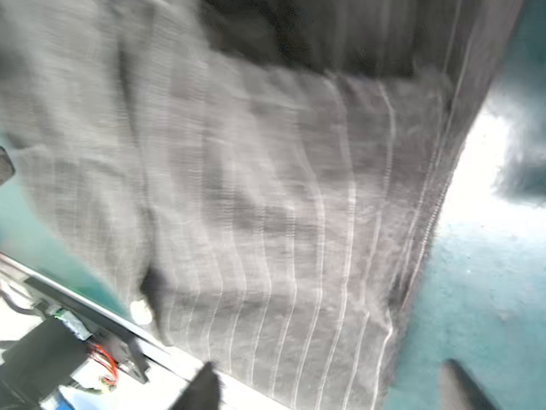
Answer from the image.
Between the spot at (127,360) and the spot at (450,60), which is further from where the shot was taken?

The spot at (127,360)

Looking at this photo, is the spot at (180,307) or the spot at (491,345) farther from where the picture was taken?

The spot at (180,307)

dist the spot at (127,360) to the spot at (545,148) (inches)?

16 inches

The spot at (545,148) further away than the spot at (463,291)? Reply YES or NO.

NO

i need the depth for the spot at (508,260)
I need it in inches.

5 inches

